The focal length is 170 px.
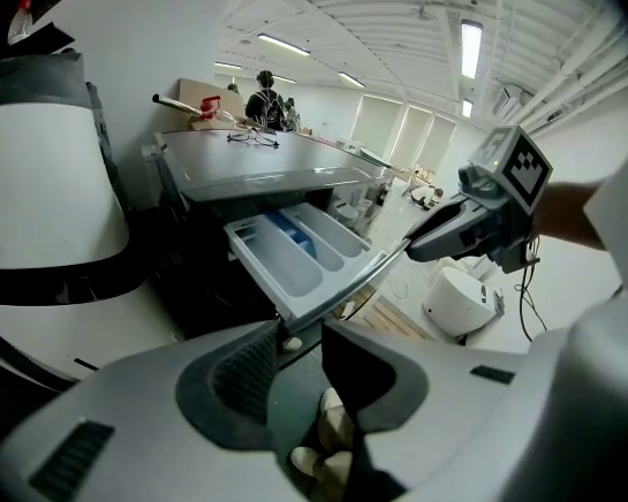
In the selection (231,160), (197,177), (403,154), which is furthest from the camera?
(403,154)

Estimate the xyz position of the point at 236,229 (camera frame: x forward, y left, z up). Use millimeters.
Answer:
(187, 89, 24)

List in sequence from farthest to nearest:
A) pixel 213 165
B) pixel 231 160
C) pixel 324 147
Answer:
pixel 324 147
pixel 231 160
pixel 213 165

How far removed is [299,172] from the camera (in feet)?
0.916

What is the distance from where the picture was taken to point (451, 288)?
1.373 meters

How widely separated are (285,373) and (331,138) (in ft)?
23.049

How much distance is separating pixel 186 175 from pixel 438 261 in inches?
111.37

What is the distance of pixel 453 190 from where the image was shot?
173.19 inches

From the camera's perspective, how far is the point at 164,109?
0.734 m

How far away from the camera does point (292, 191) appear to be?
21.8 cm

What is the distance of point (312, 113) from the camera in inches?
216.13

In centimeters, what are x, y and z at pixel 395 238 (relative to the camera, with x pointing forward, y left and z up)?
(262.6, -129.4, 17.9)

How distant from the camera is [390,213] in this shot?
330.4 cm

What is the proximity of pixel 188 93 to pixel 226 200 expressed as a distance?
1.434 meters

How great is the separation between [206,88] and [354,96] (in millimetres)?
5968

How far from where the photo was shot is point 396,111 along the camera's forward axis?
4.350 meters

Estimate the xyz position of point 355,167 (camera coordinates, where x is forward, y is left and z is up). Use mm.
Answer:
(421, -112, 217)

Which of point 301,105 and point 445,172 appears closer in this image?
point 445,172

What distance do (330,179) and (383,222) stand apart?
2.907 m

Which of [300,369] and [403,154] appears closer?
[300,369]

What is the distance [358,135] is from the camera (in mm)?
5319

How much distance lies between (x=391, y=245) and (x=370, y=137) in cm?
478.4

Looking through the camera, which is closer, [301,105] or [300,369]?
[300,369]
